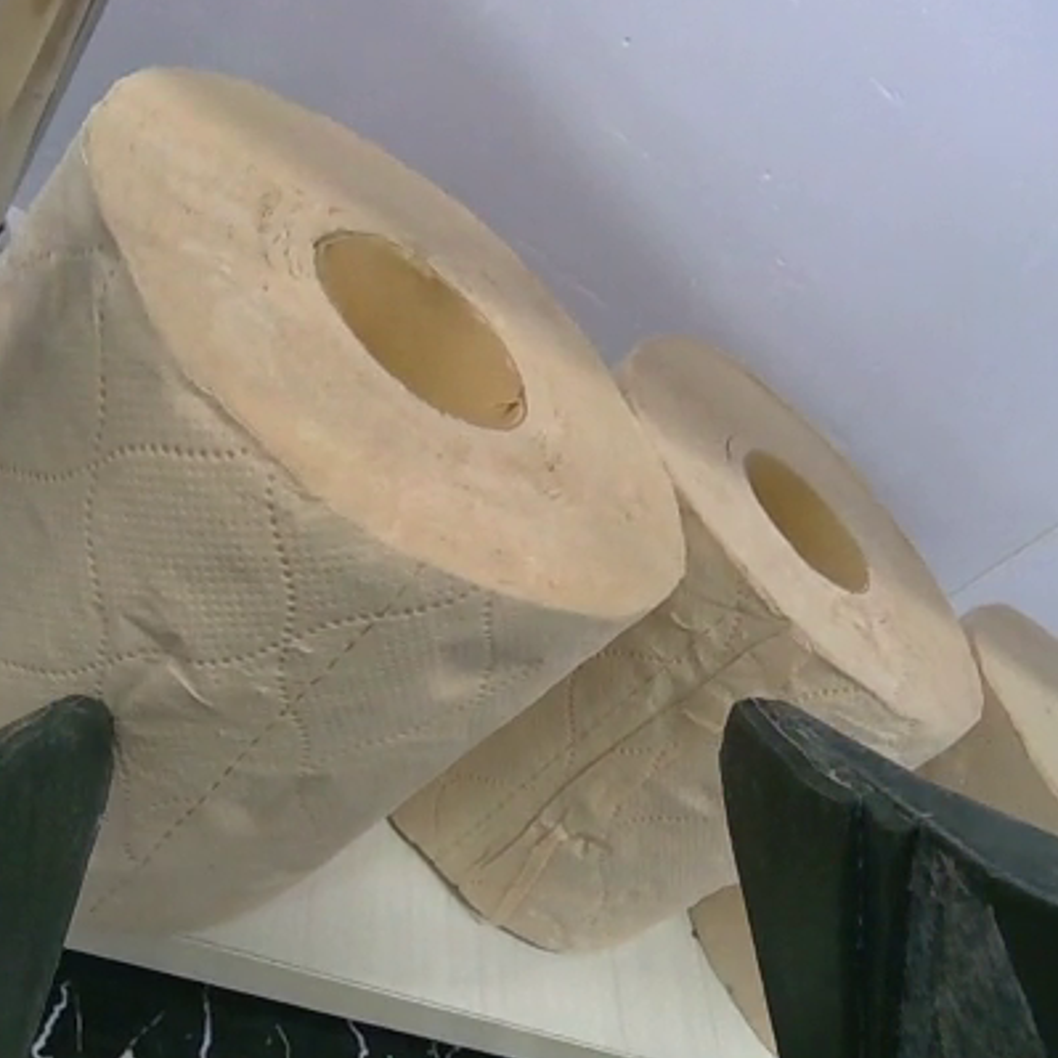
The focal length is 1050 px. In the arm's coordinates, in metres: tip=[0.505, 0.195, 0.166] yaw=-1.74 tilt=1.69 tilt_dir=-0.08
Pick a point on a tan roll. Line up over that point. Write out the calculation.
Tan roll: at (277, 470)
Going straight down, the gripper lands at: (414, 715)
Gap right in the picture ≈ -0.037 m
Gap up in the picture ≈ -0.002 m
Picture right, in the arm's axes = (cos(yaw), sin(yaw)) = (cos(-1.74), sin(-1.74)) = (-0.168, -0.986)
Picture up, in the arm's axes = (-sin(yaw), cos(yaw)) = (0.986, -0.168)
Move = gap right × picture right + gap up × picture up = -0.037 × (-0.168, -0.986) + (-0.002) × (0.986, -0.168) = (0.004, 0.037) m
New position = tip + move = (0.505, 0.195) + (0.004, 0.037) = (0.509, 0.232) m
Distance to move = √(0.004² + 0.037²) = 0.037 m
Lined up to begin with (within 0.02 m)? 0.037 ≥ 0.02, so no
